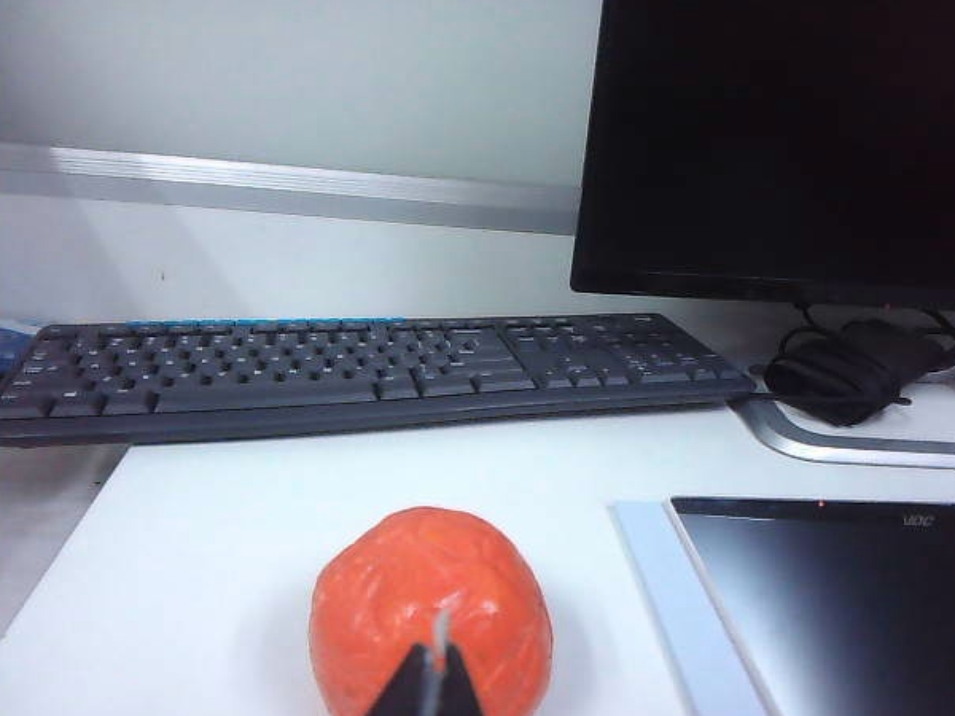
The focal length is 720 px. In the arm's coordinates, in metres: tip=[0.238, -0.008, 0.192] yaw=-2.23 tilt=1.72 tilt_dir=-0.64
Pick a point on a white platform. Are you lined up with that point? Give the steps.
White platform: at (226, 587)
Spot straight below the gripper: below the image
Error right in the image ≈ -0.092 m
Error up in the image ≈ 0.163 m
Image right, in the arm's axes = (cos(yaw), sin(yaw)) = (cos(-2.23), sin(-2.23)) = (-0.612, -0.790)
Image up, in the arm's axes = (-sin(yaw), cos(yaw)) = (0.790, -0.612)
Move = error right * image right + error up * image up = -0.092 * (-0.612, -0.790) + 0.163 * (0.790, -0.612) = (0.185, -0.027) m
New position = tip + move = (0.238, -0.008) + (0.185, -0.027) = (0.423, -0.035) m
Length of the move = sqrt(0.185^2 + (-0.027)^2) = 0.187 m
Lined up (within 0.02 m)? 0.187 >= 0.02, so no
